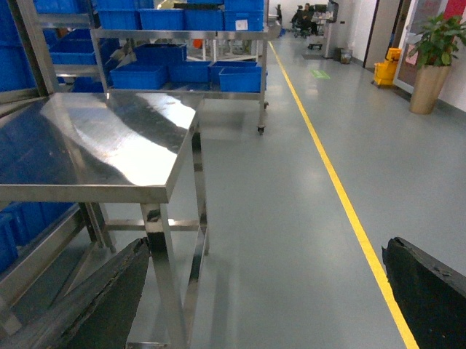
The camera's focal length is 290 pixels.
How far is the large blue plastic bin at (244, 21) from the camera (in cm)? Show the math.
Actual span ≈ 31.2 cm
Endpoints: (225, 21), (263, 21)
Span in pixels = 263 - 225 = 38 px
Distance = focal length * actual span / span in pixels = 290 * 31.2 / 38 = 238.1 cm
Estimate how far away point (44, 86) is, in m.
1.003
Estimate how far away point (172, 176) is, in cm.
56.1
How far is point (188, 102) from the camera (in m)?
0.948
